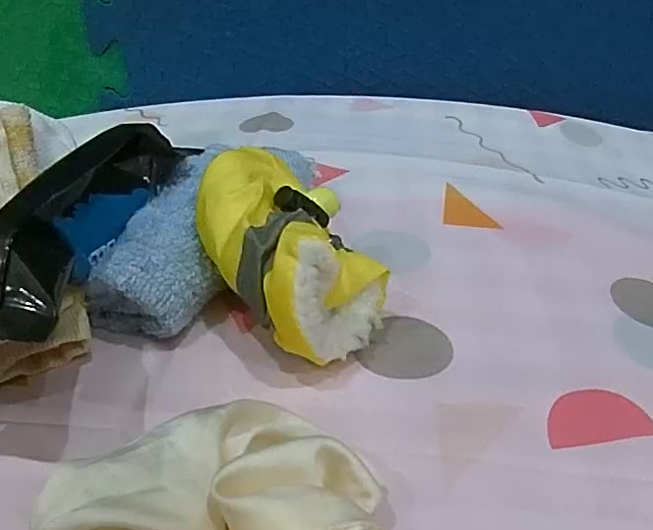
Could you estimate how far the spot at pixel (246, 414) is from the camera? about 13.3 cm
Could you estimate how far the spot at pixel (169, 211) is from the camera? about 20.3 cm
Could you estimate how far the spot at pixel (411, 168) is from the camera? about 29.7 cm
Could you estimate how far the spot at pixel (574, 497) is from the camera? about 13.8 cm
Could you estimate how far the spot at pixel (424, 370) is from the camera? about 17.8 cm
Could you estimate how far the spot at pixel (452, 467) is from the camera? about 14.6 cm
